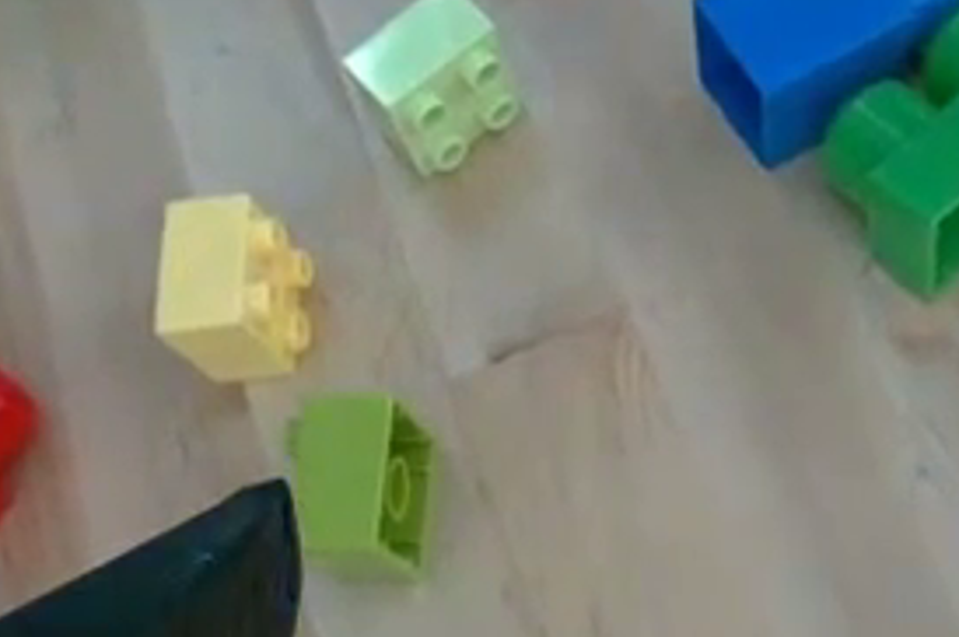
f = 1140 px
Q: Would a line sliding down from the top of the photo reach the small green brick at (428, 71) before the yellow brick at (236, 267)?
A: yes
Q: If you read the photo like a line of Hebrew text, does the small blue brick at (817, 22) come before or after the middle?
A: before
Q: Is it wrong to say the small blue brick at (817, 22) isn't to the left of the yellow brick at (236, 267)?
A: no
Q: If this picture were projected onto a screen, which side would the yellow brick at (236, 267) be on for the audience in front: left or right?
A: left
